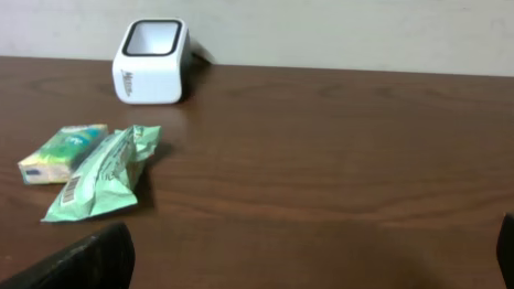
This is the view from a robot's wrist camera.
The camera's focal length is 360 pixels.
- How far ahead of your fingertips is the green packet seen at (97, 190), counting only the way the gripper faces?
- About 174 millimeters
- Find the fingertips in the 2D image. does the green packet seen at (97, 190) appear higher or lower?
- Higher
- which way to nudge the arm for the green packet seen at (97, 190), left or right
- Left
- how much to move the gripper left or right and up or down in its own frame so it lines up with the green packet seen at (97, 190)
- Left by 178 millimeters, down by 104 millimeters
